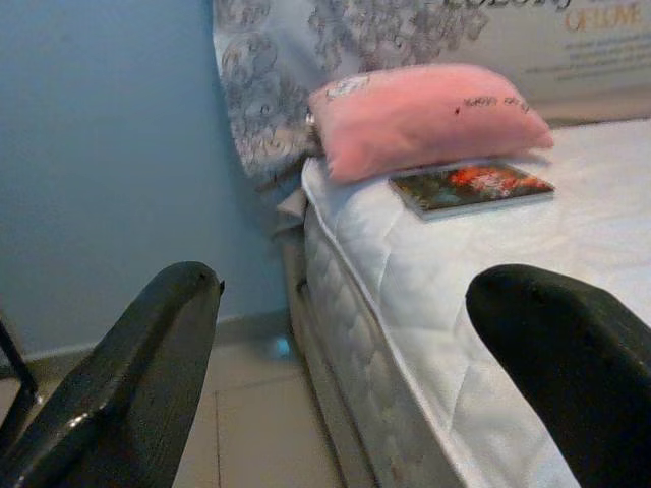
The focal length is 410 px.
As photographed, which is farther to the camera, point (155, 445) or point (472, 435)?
point (472, 435)

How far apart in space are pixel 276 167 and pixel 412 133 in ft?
0.91

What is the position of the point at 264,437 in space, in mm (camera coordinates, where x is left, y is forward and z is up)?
(134, 916, -440)

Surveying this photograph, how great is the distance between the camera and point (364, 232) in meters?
0.60

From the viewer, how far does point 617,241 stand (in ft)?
1.53

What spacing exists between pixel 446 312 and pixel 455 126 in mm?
394

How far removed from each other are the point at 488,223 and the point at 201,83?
2.266ft

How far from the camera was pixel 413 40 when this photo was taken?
0.84 m

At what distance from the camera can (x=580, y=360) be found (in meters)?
0.07

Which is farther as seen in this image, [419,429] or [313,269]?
[313,269]

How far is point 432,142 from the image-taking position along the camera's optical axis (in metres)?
0.68

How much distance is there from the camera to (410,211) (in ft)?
1.92

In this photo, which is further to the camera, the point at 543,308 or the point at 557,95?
the point at 557,95

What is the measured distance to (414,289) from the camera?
0.45 metres

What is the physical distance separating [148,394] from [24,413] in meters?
1.28

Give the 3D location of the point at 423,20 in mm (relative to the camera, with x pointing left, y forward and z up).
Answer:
(-199, 835, 444)

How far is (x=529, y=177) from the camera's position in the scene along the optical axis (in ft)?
2.04
